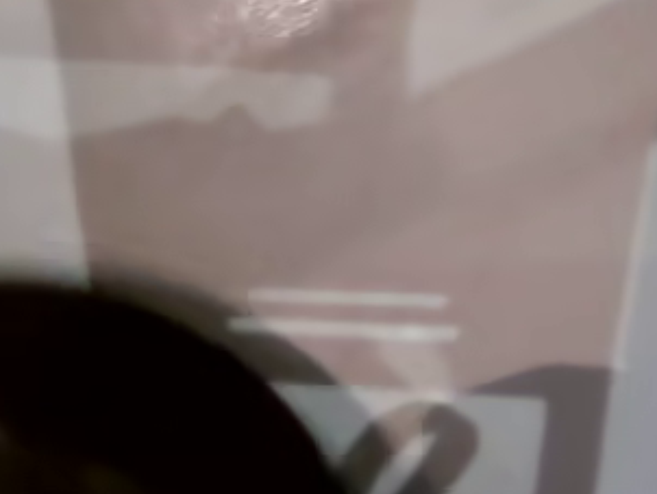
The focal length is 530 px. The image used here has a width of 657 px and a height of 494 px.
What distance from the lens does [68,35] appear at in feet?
0.271

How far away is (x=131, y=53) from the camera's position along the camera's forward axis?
0.267ft

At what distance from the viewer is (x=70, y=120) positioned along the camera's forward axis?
8.9 cm

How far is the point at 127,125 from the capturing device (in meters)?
0.087

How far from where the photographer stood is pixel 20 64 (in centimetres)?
8.7

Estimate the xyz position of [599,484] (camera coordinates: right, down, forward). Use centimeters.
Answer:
(5.1, 4.5, 9.7)

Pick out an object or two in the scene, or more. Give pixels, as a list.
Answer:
- blurred black tape roll [88, 451]

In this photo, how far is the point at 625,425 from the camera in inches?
3.52

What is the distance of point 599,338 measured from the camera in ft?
0.270

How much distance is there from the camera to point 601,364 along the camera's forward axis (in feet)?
0.277
